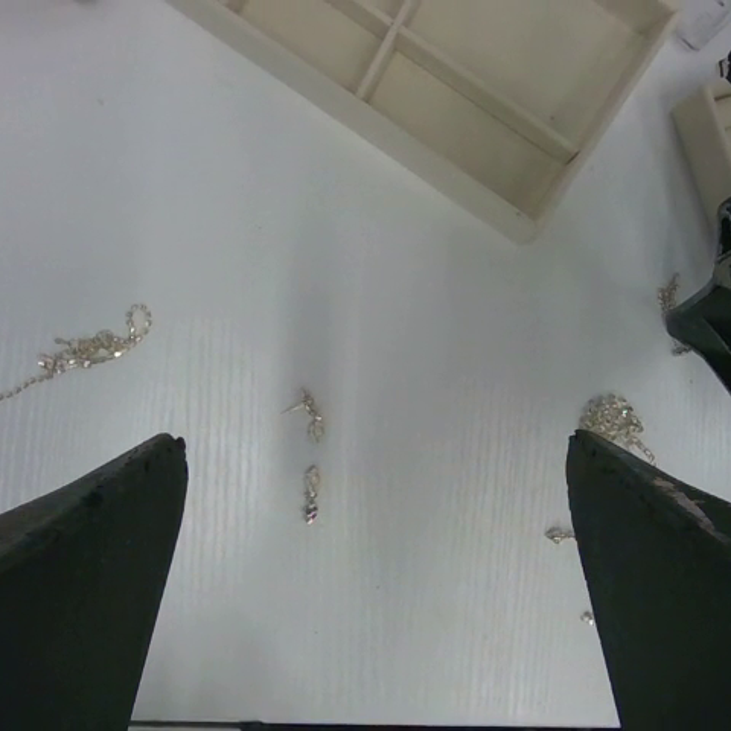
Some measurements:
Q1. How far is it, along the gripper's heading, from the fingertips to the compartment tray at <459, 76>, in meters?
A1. The compartment tray at <459, 76> is 0.229 m ahead.

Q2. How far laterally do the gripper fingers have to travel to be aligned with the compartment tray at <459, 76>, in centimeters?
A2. 4.1 cm to the right, more or less.

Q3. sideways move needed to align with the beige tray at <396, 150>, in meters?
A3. Close to 0.010 m to the right.

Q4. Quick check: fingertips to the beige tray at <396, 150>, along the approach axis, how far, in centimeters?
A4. The beige tray at <396, 150>: 20.1 cm.

